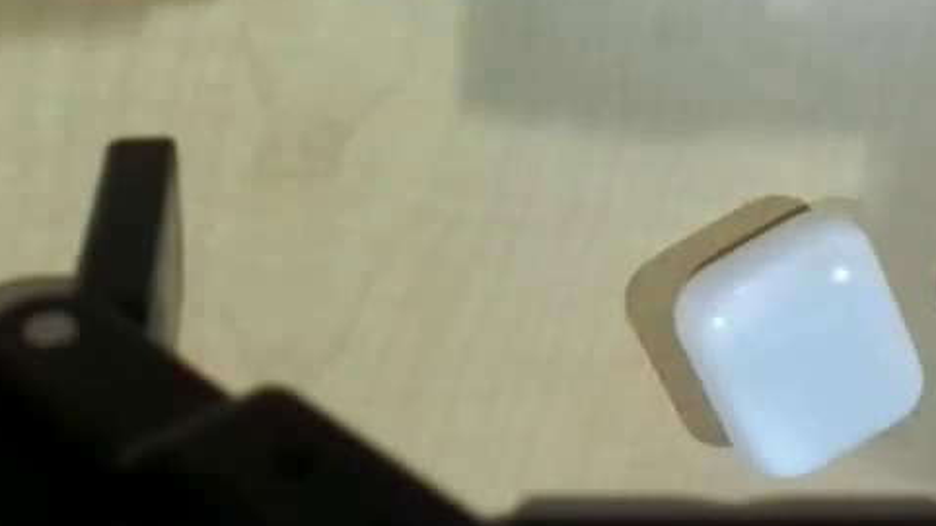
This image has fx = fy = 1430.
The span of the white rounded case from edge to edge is 4.3 cm.
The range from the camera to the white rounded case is 29.5 cm.
